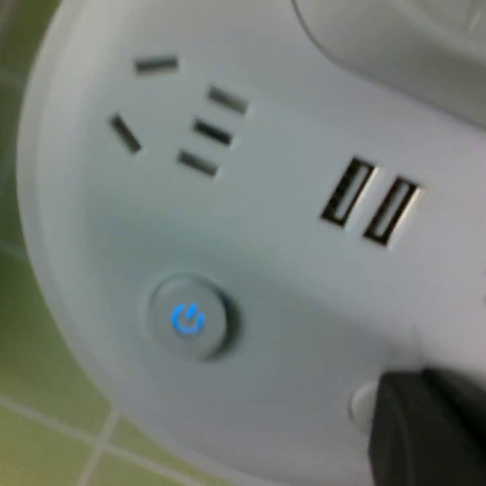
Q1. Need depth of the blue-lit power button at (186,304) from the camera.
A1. approximately 11.7 cm

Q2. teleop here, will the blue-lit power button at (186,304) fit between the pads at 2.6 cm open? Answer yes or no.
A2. yes

